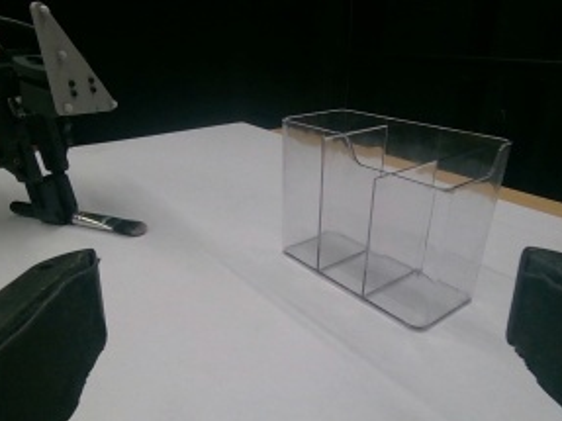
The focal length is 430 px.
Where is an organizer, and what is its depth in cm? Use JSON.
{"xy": [394, 181], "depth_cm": 22.2}
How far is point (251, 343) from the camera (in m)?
0.236
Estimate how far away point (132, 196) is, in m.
0.445
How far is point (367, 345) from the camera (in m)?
0.233
